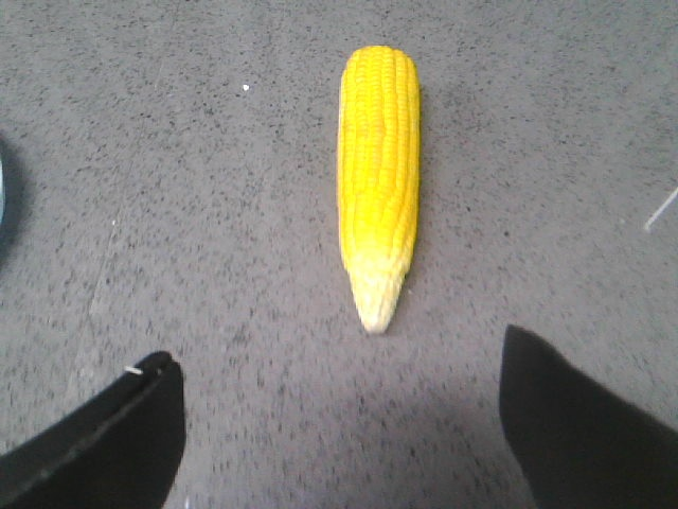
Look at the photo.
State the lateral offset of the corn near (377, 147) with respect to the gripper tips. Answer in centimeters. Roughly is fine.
2 centimeters to the right

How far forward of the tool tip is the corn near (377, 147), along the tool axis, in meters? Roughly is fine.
0.19 meters

